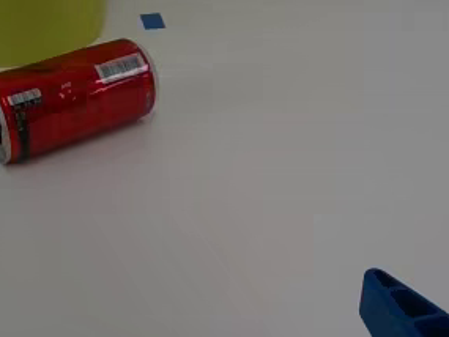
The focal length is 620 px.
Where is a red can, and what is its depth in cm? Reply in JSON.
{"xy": [18, 115], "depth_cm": 34.5}
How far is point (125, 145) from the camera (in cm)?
39.0
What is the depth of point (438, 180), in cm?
35.0
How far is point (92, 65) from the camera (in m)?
0.372
